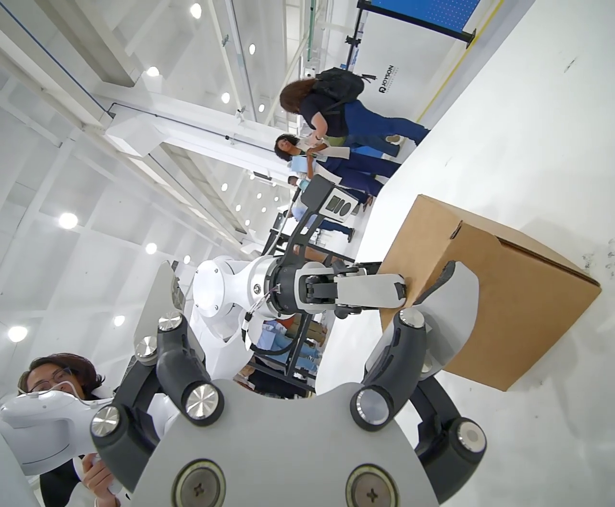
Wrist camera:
Question: what depth is the spot at (408, 267) at
Answer: The depth is 14.7 cm.

Question: what depth is the spot at (394, 278) at
Answer: The depth is 14.2 cm.

Question: what depth is the spot at (36, 261) at
Answer: The depth is 223.3 cm.

Question: what depth is the spot at (104, 447) at
Answer: The depth is 5.7 cm.

Question: what depth is the spot at (254, 229) at
Answer: The depth is 491.6 cm.

Question: what depth is the spot at (339, 278) at
Answer: The depth is 17.1 cm.

Question: Estimate the distance between the camera and the spot at (398, 181).
Answer: The camera is 54.4 cm from the spot at (398, 181).

